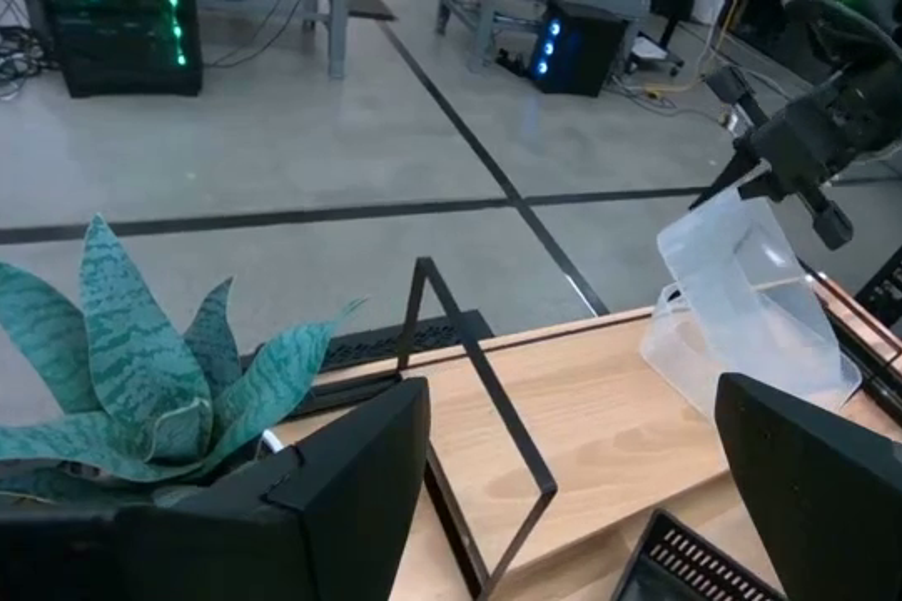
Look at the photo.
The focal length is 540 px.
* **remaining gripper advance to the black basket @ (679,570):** 27.0 centimetres
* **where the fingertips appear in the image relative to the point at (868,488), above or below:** above
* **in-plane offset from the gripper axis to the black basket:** right: 12.6 centimetres / down: 32.6 centimetres
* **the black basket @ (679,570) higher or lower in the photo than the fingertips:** lower
